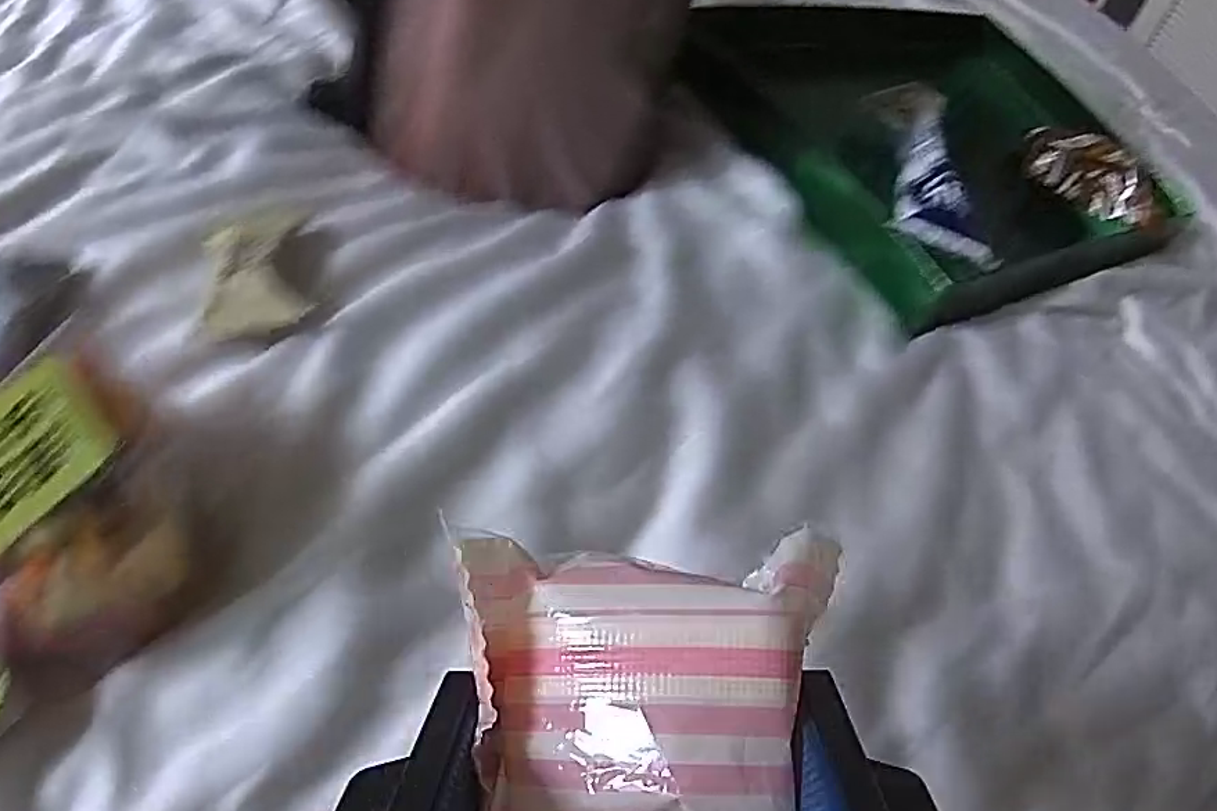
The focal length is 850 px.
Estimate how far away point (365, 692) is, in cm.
21.1
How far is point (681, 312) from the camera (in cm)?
30.8
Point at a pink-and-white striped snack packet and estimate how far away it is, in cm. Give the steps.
Pixel: (636, 689)
Edges: (481, 702), (796, 696)
Span in the image = √((796 - 481)² + (702 - 696)²) = 315 px
Real span ≈ 4.0 cm
Distance = focal length × real span / span in the image = 850 × 4.0 / 315 = 10.8 cm
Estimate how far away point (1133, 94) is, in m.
0.600
